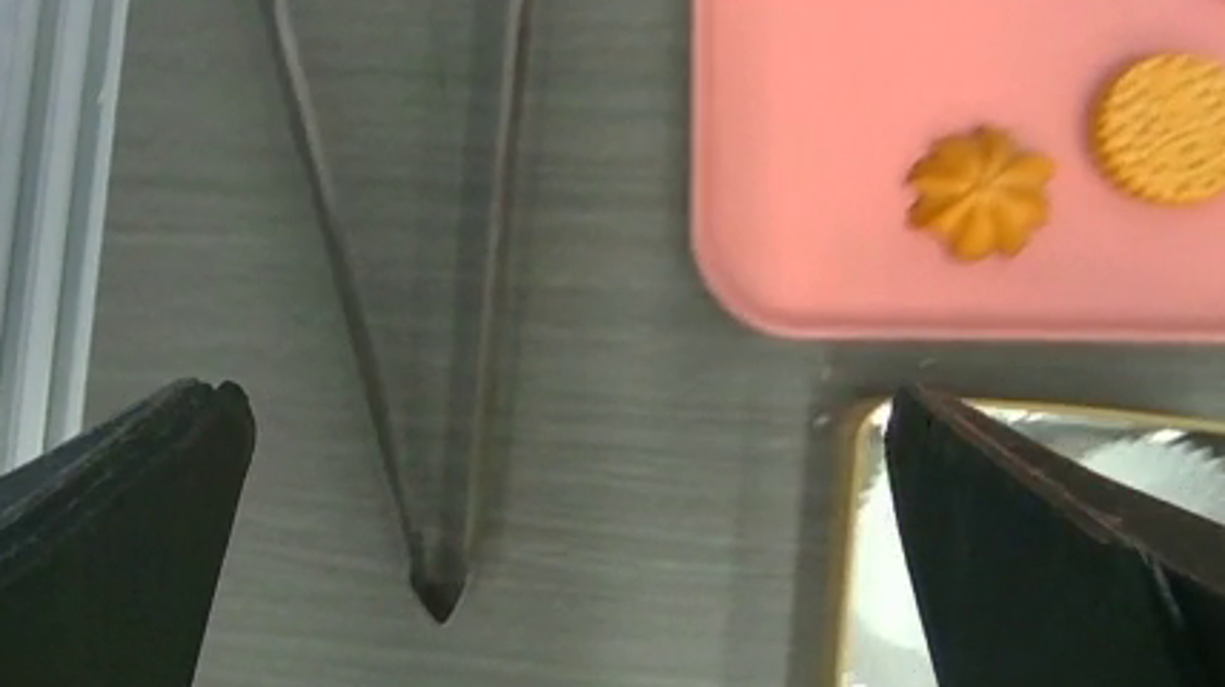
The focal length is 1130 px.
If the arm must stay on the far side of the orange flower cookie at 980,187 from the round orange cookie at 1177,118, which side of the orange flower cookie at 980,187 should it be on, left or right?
Left.
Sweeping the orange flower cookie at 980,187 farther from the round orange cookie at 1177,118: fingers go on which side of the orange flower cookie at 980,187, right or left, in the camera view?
Right.
